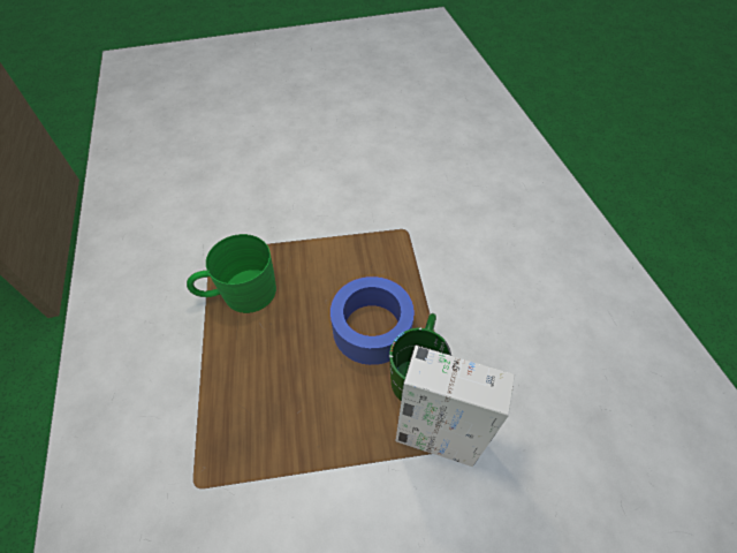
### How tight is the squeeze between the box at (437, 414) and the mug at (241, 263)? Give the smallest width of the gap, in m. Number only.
0.241

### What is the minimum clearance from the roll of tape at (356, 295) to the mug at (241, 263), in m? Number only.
0.094

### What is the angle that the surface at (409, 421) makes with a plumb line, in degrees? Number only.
0

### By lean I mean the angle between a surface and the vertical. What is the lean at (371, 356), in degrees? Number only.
0

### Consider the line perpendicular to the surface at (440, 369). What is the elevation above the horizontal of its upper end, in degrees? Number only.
90

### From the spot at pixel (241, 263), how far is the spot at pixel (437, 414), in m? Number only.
0.383

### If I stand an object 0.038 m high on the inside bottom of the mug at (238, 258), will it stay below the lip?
Yes

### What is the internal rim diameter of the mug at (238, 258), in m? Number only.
0.084

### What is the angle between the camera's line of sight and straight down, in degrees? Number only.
36

